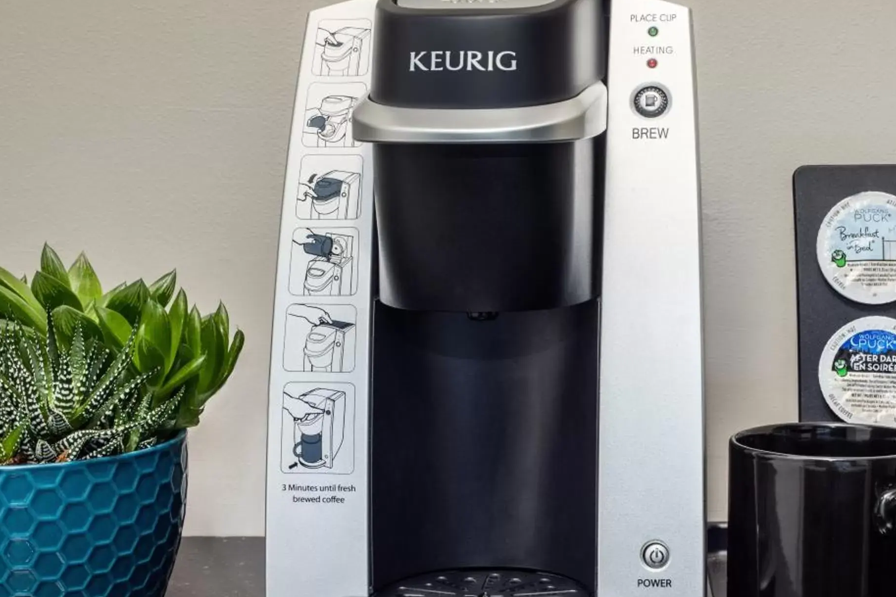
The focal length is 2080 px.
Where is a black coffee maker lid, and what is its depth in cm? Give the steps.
Location: (488, 44)
Edge pixels: (376, 50), (603, 35)
Apparent size = √((603 − 376)² + (50 − 35)²) = 227 px
Real size ≈ 8.5 cm
Distance = focal length × real size / apparent size = 2080 × 8.5 / 227 = 77.9 cm
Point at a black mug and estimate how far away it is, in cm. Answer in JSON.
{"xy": [842, 553], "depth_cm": 81.2}
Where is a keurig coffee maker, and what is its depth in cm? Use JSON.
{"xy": [564, 412], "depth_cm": 87.0}
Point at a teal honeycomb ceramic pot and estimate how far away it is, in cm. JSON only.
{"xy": [23, 553], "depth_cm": 87.1}
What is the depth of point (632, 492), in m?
0.830
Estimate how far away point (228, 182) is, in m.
1.093
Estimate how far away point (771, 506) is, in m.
0.825
